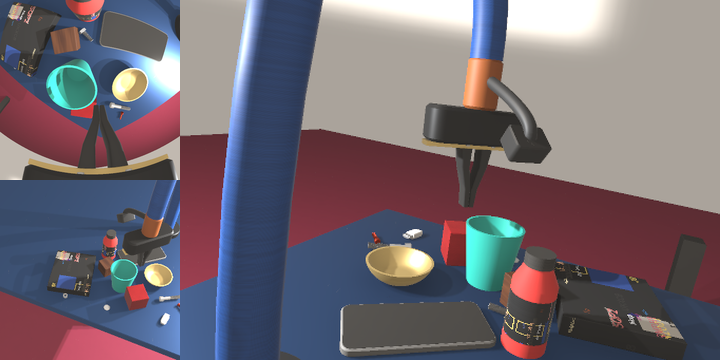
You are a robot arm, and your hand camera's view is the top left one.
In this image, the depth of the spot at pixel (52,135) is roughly 172 centimetres.
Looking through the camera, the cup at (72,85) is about 20 centimetres away.
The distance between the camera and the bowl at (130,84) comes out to 21 centimetres.
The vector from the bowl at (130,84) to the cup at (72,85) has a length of 14 centimetres.
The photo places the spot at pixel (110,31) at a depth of 15 centimetres.
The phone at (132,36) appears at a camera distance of 15 centimetres.
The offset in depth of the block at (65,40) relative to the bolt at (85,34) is -2 centimetres.
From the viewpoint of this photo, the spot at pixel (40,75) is 21 centimetres away.
